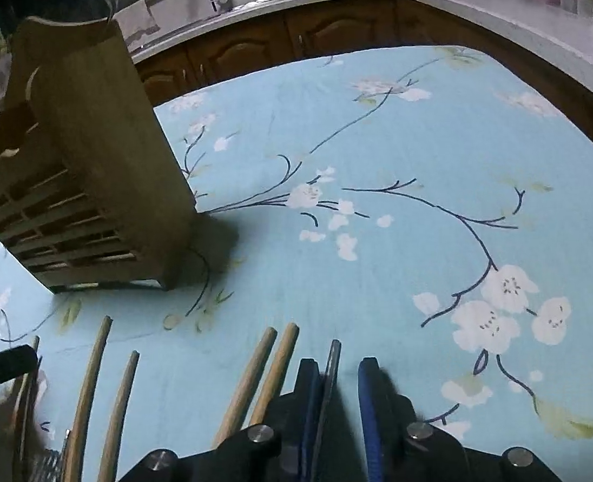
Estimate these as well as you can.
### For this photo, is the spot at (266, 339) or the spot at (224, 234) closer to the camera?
the spot at (266, 339)

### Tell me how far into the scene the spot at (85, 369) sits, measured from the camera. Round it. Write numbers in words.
sixteen centimetres

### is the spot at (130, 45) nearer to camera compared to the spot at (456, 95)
no

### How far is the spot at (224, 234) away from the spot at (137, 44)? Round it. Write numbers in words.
one hundred seventy-nine centimetres

